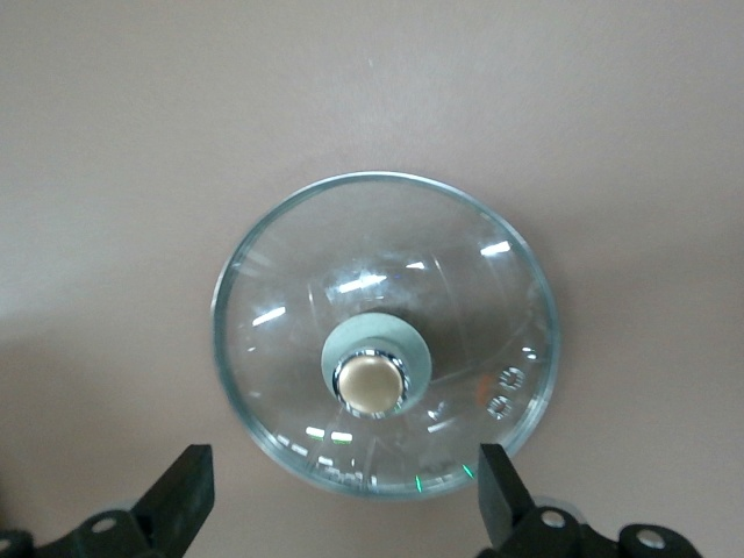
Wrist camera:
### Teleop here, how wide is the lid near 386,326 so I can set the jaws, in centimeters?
23.6 cm.

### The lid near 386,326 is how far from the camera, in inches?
10.9 in.

